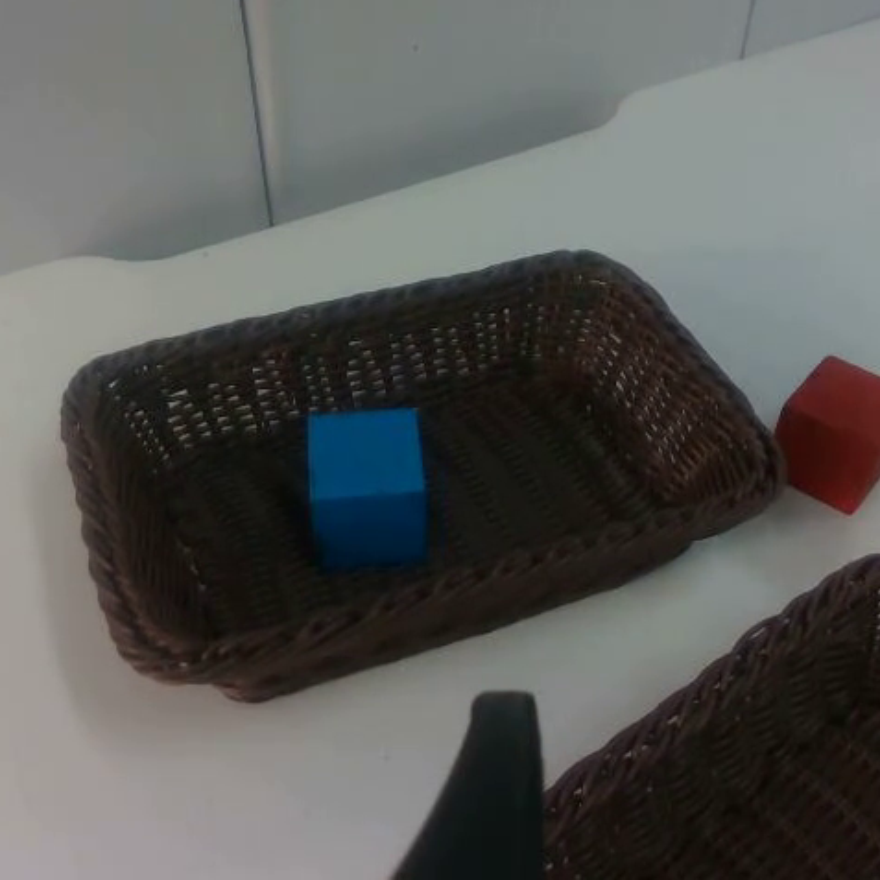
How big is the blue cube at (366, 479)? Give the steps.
Physical size ~ 7.0 cm
Edge pixels: (363, 411), (371, 566)
Size in the image = sqrt((371 - 363)**2 + (566 - 411)**2) = 155 px
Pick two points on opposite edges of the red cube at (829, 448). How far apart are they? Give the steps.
Physical size ~ 6.7 cm
Edge pixels: (807, 493), (868, 371)
Size in the image = sqrt((868 - 807)**2 + (493 - 371)**2) = 136 px
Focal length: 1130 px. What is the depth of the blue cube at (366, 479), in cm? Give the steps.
Depth = focal length * physical size / size in the image = 1130 * 7.0 / 155 = 51.0 cm
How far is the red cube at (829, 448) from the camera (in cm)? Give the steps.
Depth = focal length * physical size / size in the image = 1130 * 6.7 / 136 = 55.7 cm
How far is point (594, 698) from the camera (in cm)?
49.0
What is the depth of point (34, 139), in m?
0.64
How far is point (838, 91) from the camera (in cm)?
86.2
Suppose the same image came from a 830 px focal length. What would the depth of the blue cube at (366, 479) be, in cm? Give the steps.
Depth = focal length * physical size / size in the image = 830 * 7.0 / 155 = 37.5 cm
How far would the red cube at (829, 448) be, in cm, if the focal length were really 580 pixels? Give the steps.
Depth = focal length * physical size / size in the image = 580 * 6.7 / 136 = 28.6 cm
